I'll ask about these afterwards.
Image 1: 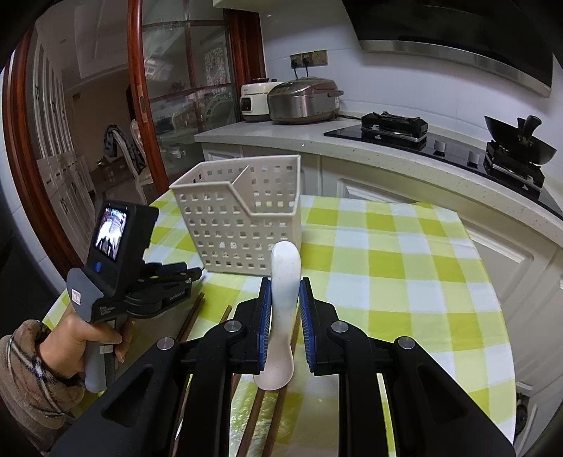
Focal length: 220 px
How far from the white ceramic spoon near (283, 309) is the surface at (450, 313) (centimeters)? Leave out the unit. 24.7
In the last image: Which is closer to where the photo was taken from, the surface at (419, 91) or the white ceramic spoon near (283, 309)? white ceramic spoon near (283, 309)
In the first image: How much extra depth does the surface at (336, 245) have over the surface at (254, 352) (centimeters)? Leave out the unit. 27.9
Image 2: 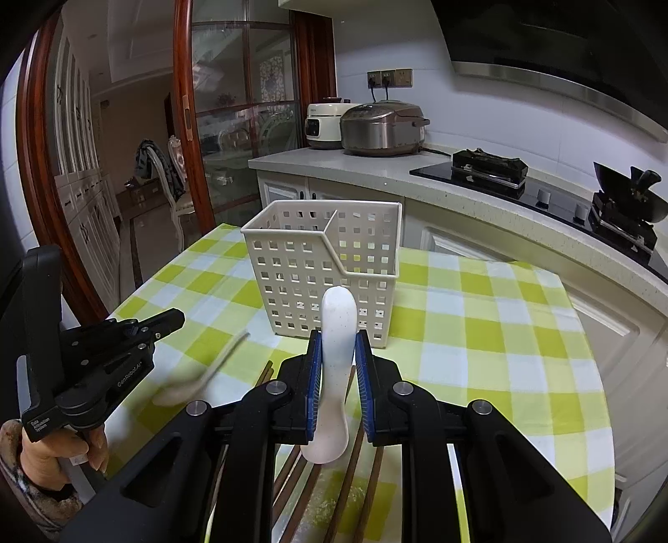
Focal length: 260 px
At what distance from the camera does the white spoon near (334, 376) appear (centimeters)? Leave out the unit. 12.2
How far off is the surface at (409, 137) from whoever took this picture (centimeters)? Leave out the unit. 83.1
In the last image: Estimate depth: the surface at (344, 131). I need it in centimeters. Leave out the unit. 85.7
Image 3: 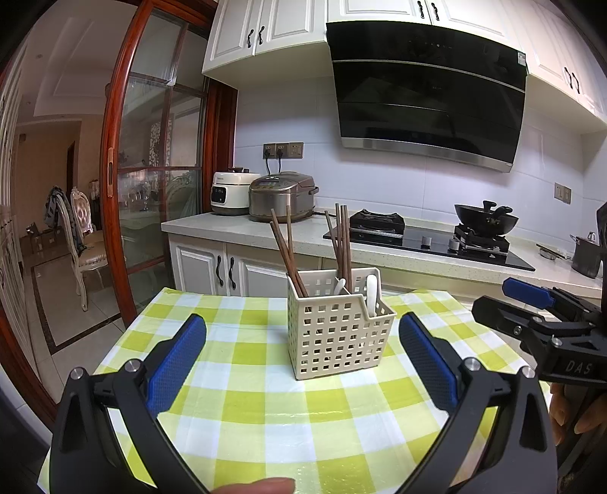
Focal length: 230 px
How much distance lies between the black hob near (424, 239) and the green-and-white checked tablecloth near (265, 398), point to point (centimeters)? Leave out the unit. 64.9
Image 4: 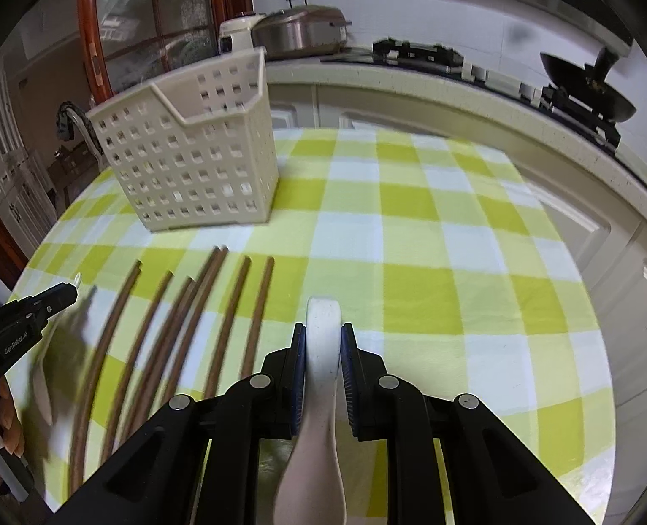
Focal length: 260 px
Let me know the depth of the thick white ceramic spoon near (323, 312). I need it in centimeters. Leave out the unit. 12.6
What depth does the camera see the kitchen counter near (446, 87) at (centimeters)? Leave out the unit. 31.7
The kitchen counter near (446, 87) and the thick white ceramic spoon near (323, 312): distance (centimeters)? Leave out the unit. 41.3
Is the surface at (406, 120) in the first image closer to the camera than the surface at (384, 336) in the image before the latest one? No
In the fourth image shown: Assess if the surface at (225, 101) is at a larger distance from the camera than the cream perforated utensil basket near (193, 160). Yes
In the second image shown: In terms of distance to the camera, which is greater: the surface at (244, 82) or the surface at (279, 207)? surface at (244, 82)
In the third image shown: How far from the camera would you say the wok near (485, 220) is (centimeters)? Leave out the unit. 65.8
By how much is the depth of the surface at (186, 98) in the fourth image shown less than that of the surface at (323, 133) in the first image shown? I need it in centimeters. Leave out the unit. 41.2
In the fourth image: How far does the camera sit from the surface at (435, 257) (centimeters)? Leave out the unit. 19.7
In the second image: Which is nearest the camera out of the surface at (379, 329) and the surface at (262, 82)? surface at (379, 329)
